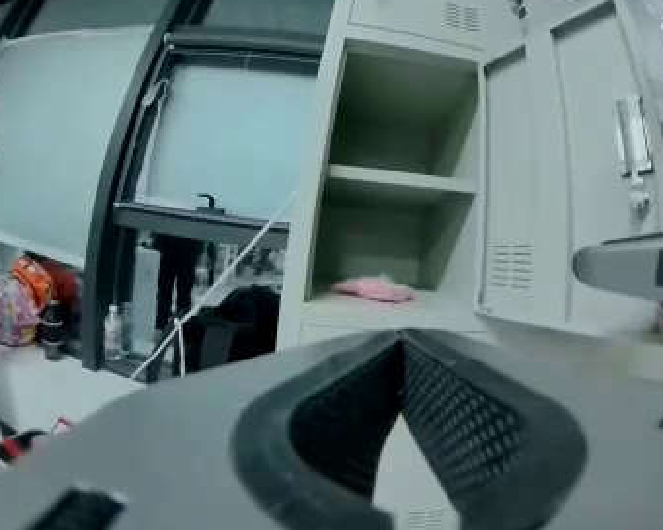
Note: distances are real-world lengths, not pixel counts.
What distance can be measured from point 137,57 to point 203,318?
4.344 feet

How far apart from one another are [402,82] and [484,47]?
0.178m

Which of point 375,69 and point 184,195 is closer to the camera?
point 375,69

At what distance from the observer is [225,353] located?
32.28 inches

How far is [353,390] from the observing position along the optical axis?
0.091m

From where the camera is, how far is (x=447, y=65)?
39.8 centimetres

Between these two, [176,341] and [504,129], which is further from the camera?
[176,341]

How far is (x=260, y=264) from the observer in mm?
1289

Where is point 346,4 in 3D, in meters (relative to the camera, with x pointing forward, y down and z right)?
(0.381, -0.442, 0.004)

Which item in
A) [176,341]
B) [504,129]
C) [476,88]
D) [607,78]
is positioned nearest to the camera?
[607,78]

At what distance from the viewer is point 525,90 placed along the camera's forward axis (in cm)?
30.8

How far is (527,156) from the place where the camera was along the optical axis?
1.043 ft

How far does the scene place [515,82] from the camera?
0.324 m

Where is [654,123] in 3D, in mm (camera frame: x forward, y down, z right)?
(155, -119, 311)

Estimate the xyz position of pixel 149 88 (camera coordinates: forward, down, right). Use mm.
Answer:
(1092, -719, -854)

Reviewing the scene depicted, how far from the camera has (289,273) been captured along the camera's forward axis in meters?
0.408

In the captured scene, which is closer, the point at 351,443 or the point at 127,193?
the point at 351,443

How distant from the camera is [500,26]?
36.6 cm

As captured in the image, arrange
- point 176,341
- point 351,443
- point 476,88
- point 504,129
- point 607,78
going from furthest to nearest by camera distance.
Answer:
point 176,341 → point 476,88 → point 504,129 → point 607,78 → point 351,443

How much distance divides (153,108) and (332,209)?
1.028 meters

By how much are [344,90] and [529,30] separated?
0.422m

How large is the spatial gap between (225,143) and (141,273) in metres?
0.717

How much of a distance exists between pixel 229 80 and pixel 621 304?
4.842ft
